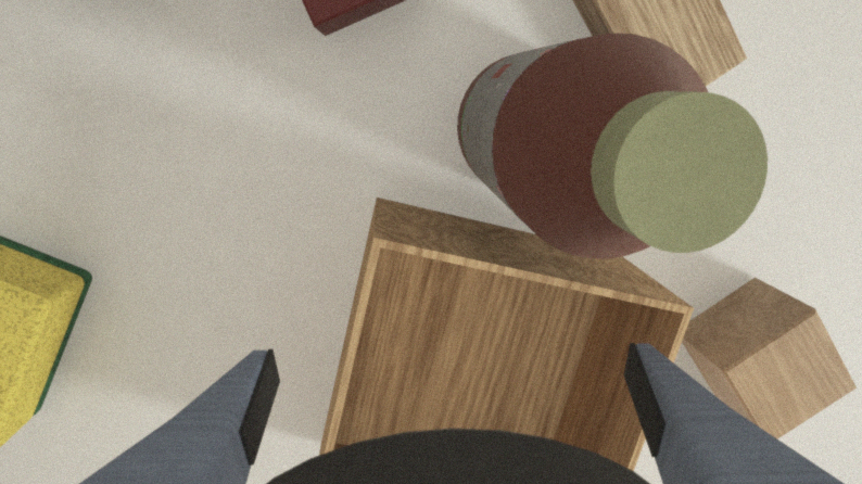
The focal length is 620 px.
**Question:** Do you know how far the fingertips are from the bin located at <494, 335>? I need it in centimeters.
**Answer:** 11.6 cm

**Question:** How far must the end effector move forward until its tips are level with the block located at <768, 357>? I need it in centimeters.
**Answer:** 6.4 cm

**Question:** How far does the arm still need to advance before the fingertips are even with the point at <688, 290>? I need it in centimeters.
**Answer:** 10.7 cm

